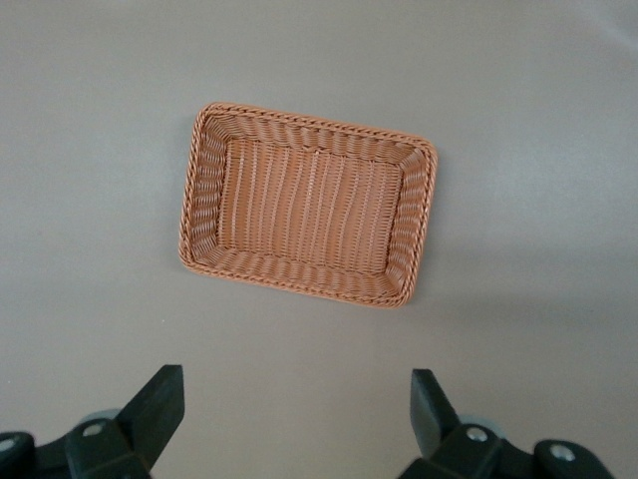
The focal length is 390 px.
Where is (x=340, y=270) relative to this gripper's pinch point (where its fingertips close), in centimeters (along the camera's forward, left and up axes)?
(44.8, -3.9, 1.9)

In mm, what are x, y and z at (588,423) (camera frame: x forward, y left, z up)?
(613, -427, -288)

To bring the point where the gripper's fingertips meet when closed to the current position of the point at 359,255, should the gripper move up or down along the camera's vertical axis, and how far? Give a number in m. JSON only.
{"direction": "up", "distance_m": 0.043}

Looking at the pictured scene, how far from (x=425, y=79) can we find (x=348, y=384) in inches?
19.32

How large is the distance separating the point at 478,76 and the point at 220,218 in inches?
17.60

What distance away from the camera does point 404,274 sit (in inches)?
22.14

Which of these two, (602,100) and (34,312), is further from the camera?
(34,312)

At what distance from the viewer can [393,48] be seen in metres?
0.57

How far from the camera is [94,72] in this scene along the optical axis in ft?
1.96

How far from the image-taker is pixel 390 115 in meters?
0.58

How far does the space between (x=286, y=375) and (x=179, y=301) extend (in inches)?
8.31

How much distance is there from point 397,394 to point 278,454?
0.22 meters

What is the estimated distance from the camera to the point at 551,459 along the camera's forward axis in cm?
9.4

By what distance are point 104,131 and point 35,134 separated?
0.11 metres

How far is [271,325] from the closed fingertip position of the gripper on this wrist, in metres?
0.47

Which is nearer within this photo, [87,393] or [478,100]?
[478,100]

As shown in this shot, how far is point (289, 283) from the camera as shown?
0.57 m

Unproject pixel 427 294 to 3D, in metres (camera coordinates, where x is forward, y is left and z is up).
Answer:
(0.607, -0.165, -0.080)

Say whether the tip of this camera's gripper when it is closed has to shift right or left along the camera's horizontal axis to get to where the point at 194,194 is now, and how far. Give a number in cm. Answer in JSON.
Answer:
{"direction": "left", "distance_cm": 17.5}

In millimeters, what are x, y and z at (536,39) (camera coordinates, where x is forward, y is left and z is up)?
(565, -317, 302)

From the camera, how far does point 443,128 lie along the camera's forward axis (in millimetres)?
583

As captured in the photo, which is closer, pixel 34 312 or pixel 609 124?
pixel 609 124

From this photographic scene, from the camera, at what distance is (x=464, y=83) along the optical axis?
1.888ft

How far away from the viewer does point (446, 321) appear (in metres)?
0.61

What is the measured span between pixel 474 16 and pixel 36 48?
672 millimetres
